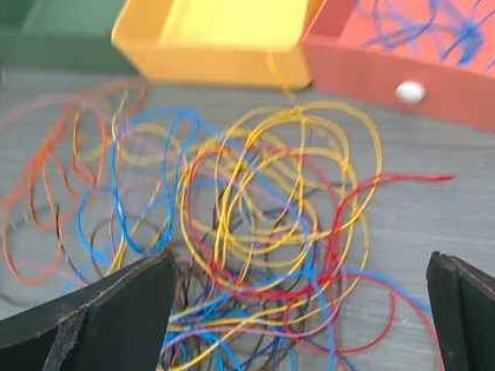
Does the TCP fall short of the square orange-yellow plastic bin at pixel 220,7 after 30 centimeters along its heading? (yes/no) Yes
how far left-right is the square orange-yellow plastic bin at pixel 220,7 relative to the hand 9.2 centimeters to the left
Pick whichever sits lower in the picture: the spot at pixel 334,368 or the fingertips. The spot at pixel 334,368
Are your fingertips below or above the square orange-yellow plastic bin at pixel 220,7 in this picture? Below
